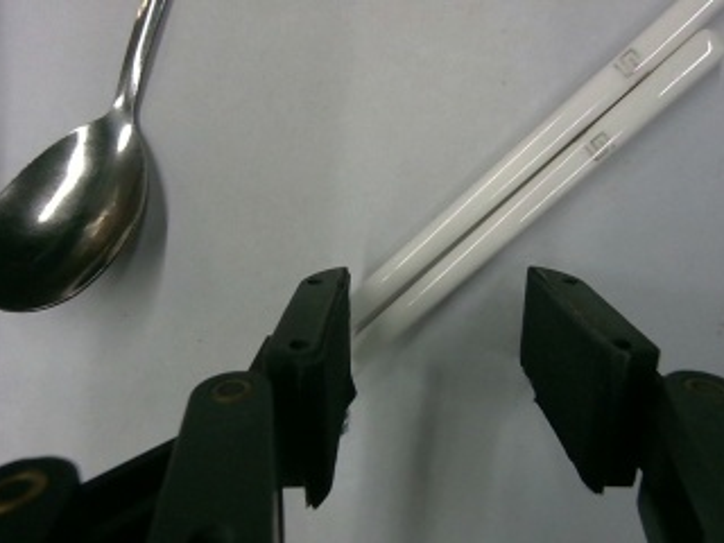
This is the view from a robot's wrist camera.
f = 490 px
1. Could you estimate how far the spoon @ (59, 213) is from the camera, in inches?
4.5 in
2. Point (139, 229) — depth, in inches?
5.1 in
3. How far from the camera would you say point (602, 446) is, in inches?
2.7 in
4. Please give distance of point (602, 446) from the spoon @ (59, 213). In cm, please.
11.8 cm
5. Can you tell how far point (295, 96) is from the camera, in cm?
11.9 cm
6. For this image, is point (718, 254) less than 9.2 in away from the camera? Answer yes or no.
yes
